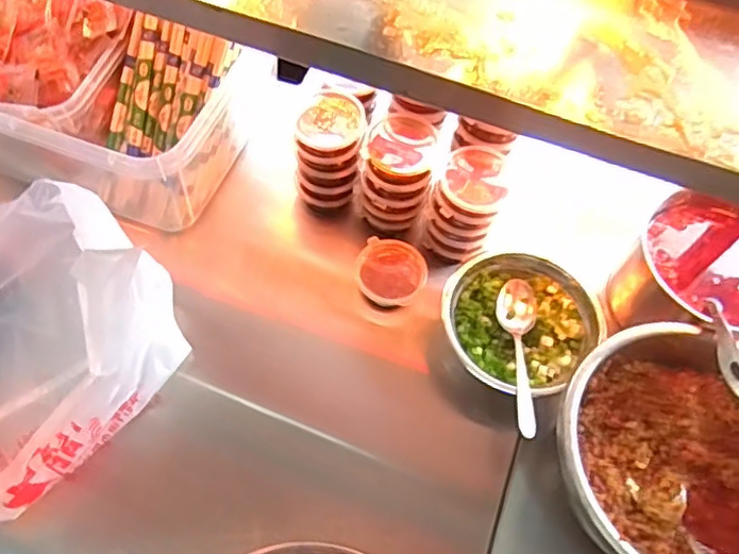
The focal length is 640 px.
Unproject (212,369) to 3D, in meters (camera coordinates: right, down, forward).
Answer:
(-0.137, 0.081, 0.546)

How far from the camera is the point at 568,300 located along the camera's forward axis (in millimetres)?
567

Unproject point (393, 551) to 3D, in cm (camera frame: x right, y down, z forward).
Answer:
(1.8, 20.4, 47.5)

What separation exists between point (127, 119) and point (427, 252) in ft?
1.011

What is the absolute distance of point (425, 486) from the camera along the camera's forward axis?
50.8 centimetres

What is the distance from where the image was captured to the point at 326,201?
0.632 metres

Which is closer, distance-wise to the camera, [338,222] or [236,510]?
[236,510]

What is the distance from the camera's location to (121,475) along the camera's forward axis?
0.502 metres

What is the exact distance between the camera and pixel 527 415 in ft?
1.602

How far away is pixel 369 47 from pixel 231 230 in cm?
36.0

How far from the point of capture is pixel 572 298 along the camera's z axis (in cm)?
56.5

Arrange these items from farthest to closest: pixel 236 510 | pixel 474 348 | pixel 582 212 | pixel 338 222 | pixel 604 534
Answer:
pixel 582 212
pixel 338 222
pixel 474 348
pixel 236 510
pixel 604 534

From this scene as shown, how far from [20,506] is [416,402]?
31.5 cm

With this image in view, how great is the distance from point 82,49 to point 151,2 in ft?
0.257

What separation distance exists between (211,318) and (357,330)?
0.429 feet

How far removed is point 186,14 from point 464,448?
0.445m

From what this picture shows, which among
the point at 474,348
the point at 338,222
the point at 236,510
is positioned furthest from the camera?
the point at 338,222

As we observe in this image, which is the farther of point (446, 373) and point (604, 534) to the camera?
point (446, 373)

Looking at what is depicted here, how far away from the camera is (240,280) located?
1.945 ft

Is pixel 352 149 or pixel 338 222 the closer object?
pixel 352 149

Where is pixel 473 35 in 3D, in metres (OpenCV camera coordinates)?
(0.050, -0.116, 0.310)

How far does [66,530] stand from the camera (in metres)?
0.477

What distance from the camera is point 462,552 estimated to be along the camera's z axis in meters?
0.481
